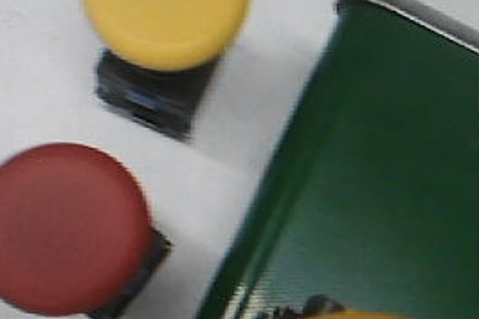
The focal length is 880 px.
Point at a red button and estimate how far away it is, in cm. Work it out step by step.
Location: (62, 218)
Edges: (21, 153), (96, 305)
Size in pixels = √((96 - 21)² + (305 - 153)²) = 169 px
True size ≈ 3.7 cm
Distance from the camera = focal length · true size / size in pixels = 880 · 3.7 / 169 = 19.3 cm
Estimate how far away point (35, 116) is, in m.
0.266
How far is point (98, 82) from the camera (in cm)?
24.6
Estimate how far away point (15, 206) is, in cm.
19.1
